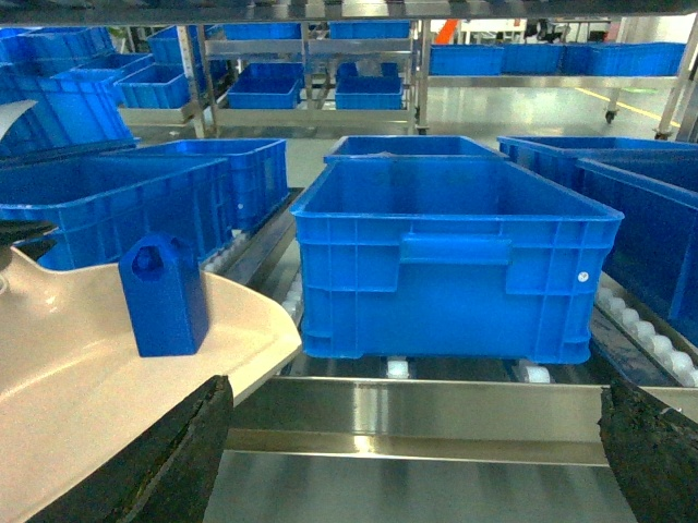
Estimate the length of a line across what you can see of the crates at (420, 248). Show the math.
True size ≈ 30.2 cm
Edges: (299, 246), (609, 252)
Apparent size = √((609 - 299)² + (252 - 246)²) = 310 px
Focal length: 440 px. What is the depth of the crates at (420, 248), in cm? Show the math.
Depth = focal length × true size / apparent size = 440 × 30.2 / 310 = 42.9 cm
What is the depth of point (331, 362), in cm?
48.0
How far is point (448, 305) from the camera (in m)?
0.45
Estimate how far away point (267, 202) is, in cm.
100.1
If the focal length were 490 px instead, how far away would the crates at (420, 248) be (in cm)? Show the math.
Depth = focal length × true size / apparent size = 490 × 30.2 / 310 = 47.7 cm
